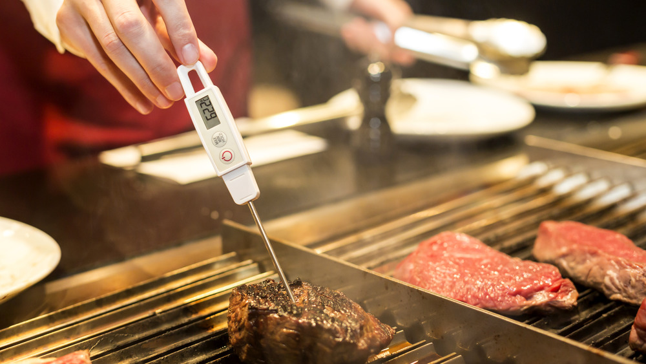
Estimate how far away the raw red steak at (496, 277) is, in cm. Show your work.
Opposite edges: (414, 250), (574, 306)
Real span ≈ 13.4 cm
Span in the image = √((574 - 414)² + (306 - 250)²) = 170 px
Focal length ≈ 1300 px
Distance from the camera = focal length × real span / span in the image = 1300 × 13.4 / 170 = 102.5 cm
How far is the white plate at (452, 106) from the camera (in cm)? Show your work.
Opposite edges: (386, 111), (535, 111)
Real span ≈ 17.9 cm
Span in the image = 535 - 386 = 149 px
Distance from the camera = focal length × real span / span in the image = 1300 × 17.9 / 149 = 156.2 cm
